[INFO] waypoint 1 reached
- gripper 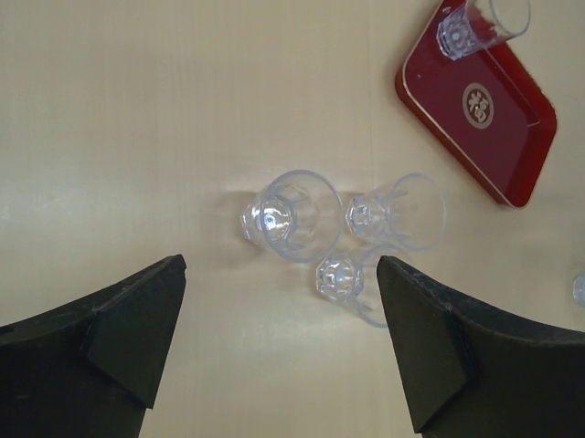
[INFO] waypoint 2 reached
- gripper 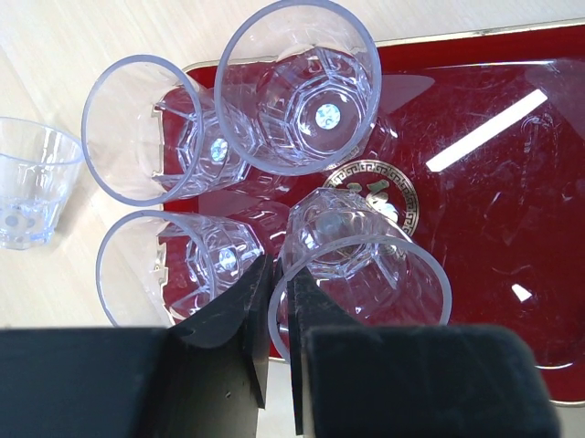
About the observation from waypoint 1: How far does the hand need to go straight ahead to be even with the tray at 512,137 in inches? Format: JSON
{"result_in": 12}
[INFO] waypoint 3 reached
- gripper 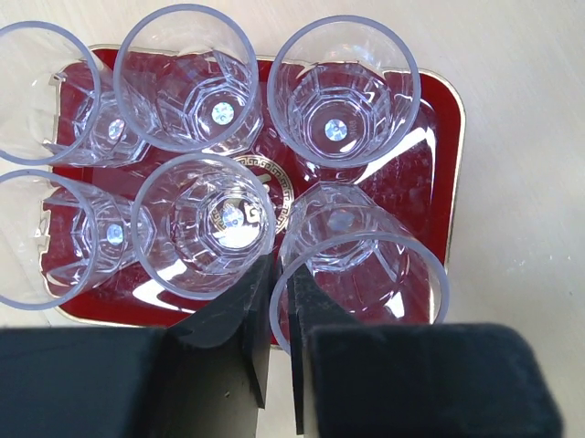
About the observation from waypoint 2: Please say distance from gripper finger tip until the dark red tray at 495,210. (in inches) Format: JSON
{"result_in": 4}
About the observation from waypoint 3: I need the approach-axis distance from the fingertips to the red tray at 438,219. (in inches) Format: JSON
{"result_in": 2}
